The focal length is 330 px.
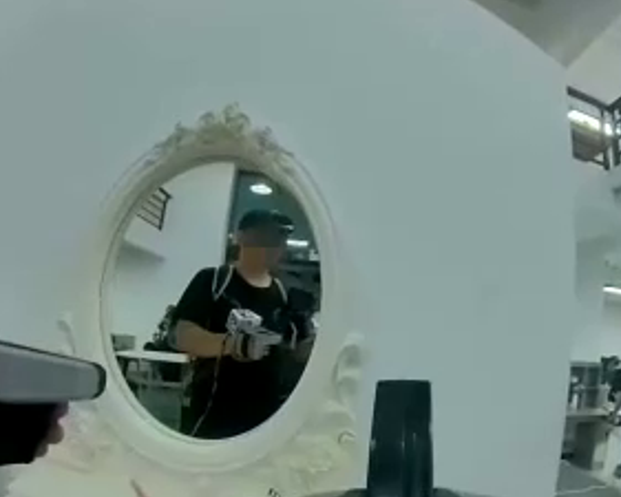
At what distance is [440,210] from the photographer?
672 mm

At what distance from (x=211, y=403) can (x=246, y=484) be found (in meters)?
0.181

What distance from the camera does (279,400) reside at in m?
0.620

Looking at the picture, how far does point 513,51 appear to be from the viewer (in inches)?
31.62

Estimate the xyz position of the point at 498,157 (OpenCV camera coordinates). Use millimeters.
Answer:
(423, -232, 712)

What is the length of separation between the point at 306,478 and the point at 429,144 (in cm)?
73.7

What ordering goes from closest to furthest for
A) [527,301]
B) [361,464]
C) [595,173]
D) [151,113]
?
1. [361,464]
2. [527,301]
3. [151,113]
4. [595,173]

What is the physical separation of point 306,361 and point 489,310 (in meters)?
0.399

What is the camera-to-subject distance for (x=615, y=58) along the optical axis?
9.798 feet

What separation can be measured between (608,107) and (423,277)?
352.2 centimetres

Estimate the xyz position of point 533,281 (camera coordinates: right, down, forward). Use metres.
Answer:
(0.498, 0.056, 0.645)

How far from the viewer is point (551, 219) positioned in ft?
2.241

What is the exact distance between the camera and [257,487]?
54.5 centimetres

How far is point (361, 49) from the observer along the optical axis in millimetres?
763

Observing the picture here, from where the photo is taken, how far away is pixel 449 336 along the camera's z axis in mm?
611

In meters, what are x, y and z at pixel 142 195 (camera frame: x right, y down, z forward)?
(-0.348, -0.117, 0.709)

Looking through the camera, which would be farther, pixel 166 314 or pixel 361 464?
pixel 166 314

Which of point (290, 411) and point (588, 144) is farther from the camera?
point (588, 144)

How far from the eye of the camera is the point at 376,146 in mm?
698

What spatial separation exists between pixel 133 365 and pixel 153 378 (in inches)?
1.99

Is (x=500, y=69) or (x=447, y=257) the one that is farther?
(x=500, y=69)

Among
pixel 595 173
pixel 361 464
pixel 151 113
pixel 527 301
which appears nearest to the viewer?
pixel 361 464

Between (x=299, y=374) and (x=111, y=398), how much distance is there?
1.263 feet
